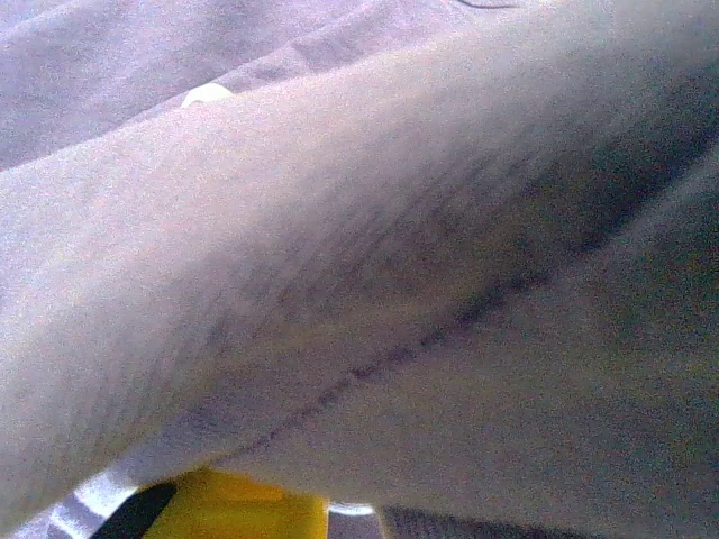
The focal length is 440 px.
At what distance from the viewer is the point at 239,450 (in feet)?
0.192

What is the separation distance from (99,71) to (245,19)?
0.077 m

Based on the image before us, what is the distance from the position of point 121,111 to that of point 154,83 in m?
0.017

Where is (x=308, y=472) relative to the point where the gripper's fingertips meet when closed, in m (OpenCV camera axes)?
(-0.007, -0.009, -0.036)

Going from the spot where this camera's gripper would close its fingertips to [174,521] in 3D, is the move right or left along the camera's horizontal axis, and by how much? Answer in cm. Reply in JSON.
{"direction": "left", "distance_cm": 2.4}

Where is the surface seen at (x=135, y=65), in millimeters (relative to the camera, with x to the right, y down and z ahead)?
(-86, -82, 173)

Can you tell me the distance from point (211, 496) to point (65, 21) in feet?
0.623

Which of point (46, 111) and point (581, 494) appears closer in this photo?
point (581, 494)

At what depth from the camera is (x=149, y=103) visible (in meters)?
0.170

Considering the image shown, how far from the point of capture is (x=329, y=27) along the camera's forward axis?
22.9 centimetres

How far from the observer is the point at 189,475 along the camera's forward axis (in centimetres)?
6.5

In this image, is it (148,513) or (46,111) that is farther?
(46,111)

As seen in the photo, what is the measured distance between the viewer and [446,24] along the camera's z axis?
0.845ft

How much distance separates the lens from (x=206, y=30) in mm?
196

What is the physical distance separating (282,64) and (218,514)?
0.191 metres

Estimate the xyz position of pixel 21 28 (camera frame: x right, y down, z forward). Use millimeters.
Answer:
(-124, -91, 163)

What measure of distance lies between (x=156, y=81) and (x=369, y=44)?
115 millimetres

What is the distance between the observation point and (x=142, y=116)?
6.60 inches

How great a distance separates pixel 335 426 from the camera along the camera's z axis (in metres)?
0.056

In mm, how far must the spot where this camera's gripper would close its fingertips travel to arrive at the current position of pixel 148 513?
45

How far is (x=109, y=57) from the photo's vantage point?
0.562 feet

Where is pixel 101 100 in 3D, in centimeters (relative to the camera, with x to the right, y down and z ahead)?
(-9.6, -6.5, 16.7)

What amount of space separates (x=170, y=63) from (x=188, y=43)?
16 mm

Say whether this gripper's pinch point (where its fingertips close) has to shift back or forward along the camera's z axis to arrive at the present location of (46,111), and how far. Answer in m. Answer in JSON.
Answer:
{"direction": "forward", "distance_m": 0.067}
